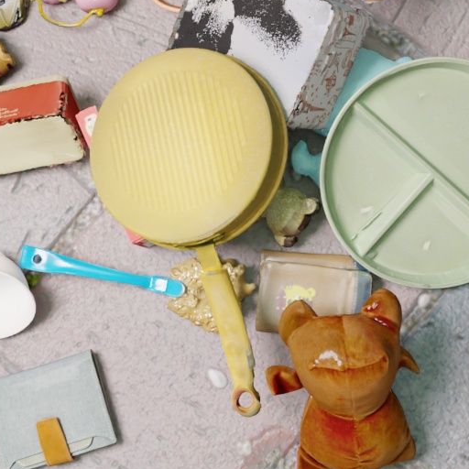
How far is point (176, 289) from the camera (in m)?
0.874
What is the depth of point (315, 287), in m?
0.854
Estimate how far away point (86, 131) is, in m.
0.895
